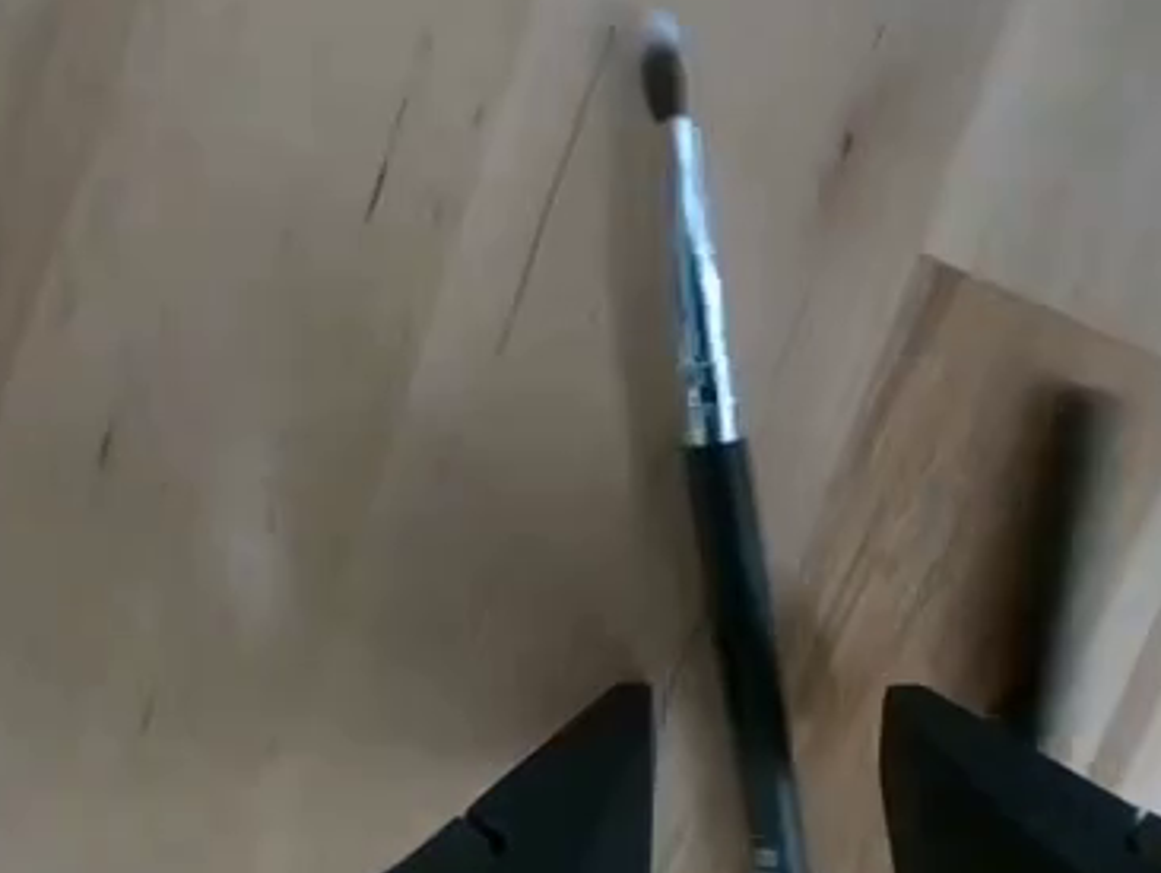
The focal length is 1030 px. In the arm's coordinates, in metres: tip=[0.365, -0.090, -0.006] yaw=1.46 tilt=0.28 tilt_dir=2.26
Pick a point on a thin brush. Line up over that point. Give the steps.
Thin brush: at (715, 515)
Spot straight below the gripper: (782, 722)
Offset right in the image ~ -0.009 m
Offset up in the image ~ 0.022 m
Image right, in the arm's axes = (cos(yaw), sin(yaw)) = (cos(1.46), sin(1.46)) = (0.111, 0.994)
Image up, in the arm's axes = (-sin(yaw), cos(yaw)) = (-0.994, 0.111)
Move = offset right * image right + offset up * image up = -0.009 * (0.111, 0.994) + 0.022 * (-0.994, 0.111) = (-0.023, -0.007) m
Target = tip + move = (0.365, -0.090) + (-0.023, -0.007) = (0.342, -0.097) m
Distance to move = sqrt((-0.023)**2 + (-0.007)**2) = 0.024 m
Lined up before moving (within 0.02 m)? 0.024 >= 0.02, so no
